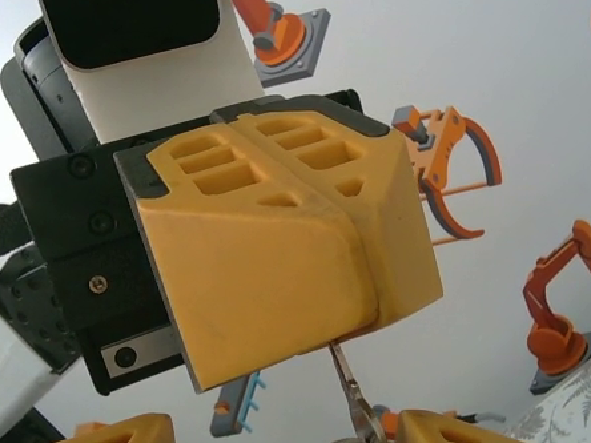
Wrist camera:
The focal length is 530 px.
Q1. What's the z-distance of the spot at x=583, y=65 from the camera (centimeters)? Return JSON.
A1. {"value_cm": 63.5}

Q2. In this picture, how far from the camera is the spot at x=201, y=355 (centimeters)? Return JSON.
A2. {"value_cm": 8.6}

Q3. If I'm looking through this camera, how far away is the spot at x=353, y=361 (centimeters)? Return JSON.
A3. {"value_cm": 68.7}

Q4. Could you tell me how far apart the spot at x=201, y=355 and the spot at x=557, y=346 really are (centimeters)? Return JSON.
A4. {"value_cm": 70.7}

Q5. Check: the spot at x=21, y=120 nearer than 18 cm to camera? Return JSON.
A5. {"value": false}

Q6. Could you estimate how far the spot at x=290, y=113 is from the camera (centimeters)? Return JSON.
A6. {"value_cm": 11.9}

